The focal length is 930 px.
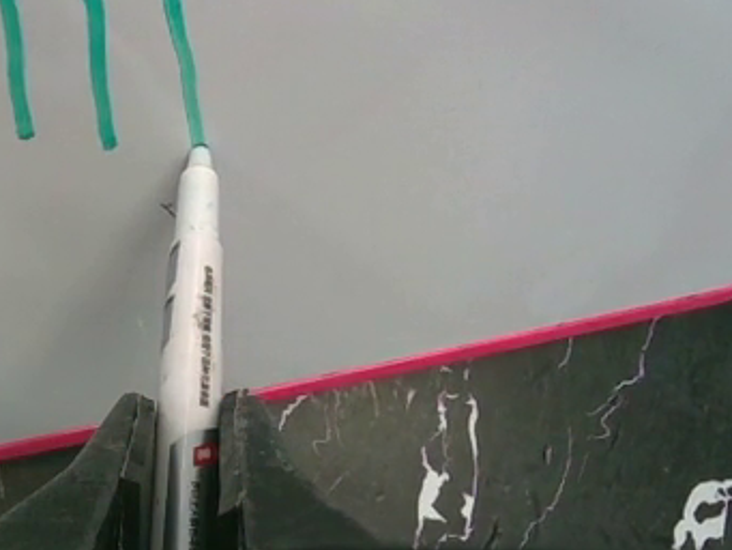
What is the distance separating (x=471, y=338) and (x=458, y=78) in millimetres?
83

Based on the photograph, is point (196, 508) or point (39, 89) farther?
point (39, 89)

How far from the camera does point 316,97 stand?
186 millimetres

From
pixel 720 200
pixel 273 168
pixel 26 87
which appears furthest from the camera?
pixel 720 200

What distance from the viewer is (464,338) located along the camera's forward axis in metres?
0.253

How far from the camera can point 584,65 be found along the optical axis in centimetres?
20.3

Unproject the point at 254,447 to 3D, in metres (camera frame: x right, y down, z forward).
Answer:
(-0.014, 0.021, 0.114)

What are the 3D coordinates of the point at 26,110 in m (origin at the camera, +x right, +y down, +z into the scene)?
(-0.063, -0.031, 0.167)

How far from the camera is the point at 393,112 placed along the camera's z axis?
0.194 m

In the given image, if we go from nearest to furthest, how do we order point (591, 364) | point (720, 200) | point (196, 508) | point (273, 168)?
1. point (196, 508)
2. point (273, 168)
3. point (720, 200)
4. point (591, 364)

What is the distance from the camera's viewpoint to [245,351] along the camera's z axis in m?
0.230

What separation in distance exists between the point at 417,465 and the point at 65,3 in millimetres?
180

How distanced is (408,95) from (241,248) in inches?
1.94

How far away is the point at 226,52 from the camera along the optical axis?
0.172 metres

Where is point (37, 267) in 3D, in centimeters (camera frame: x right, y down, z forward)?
(-7.0, -0.2, 19.2)

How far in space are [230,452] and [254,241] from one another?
9.7cm

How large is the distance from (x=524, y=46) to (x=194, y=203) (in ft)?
0.244

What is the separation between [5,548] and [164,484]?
4.2 centimetres

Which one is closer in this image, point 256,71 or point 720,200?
point 256,71

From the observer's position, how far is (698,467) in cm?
31.0

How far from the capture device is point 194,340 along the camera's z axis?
0.473 ft

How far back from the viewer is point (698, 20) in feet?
0.670

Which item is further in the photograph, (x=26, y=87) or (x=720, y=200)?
(x=720, y=200)
